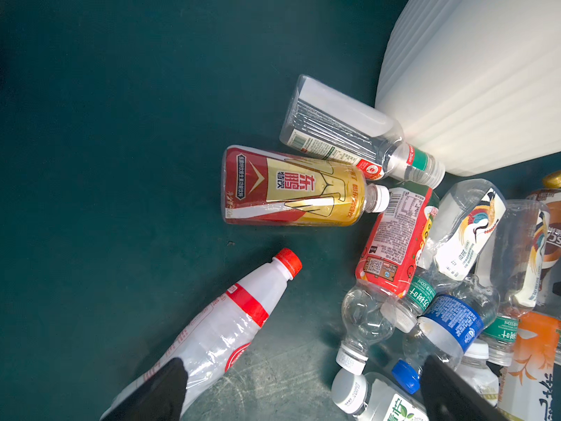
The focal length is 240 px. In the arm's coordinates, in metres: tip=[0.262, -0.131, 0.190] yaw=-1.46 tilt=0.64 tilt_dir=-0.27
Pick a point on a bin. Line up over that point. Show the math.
Bin: at (516, 92)
Going straight down, the gripper lands at: (262, 300)
Error right in the image ~ 0.187 m
Error up in the image ~ 0.161 m
Image right, in the arm's axes = (cos(yaw), sin(yaw)) = (cos(-1.46), sin(-1.46)) = (0.111, -0.994)
Image up, in the arm's axes = (-sin(yaw), cos(yaw)) = (0.994, 0.111)
Move = error right * image right + error up * image up = 0.187 * (0.111, -0.994) + 0.161 * (0.994, 0.111) = (0.181, -0.168) m
Goal = tip + move = (0.262, -0.131) + (0.181, -0.168) = (0.443, -0.299) m
Length of the move = sqrt(0.181**2 + (-0.168)**2) = 0.247 m
Lined up before the move (within 0.02 m)? 0.247 >= 0.02, so no
